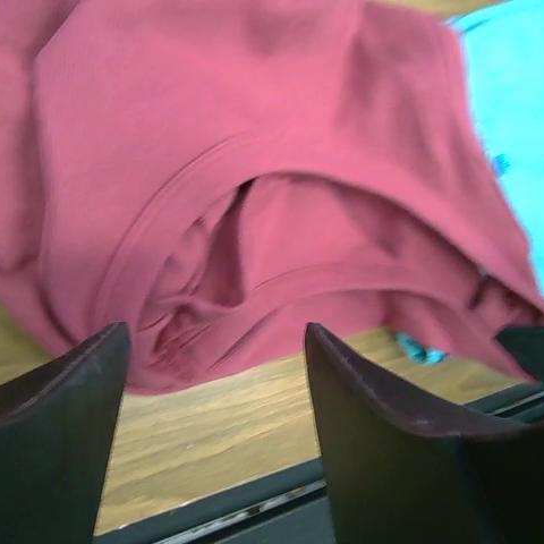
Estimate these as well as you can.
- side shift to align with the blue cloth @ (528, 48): right 22.2 cm
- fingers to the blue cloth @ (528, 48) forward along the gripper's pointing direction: 25.4 cm
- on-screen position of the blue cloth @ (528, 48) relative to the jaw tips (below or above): above
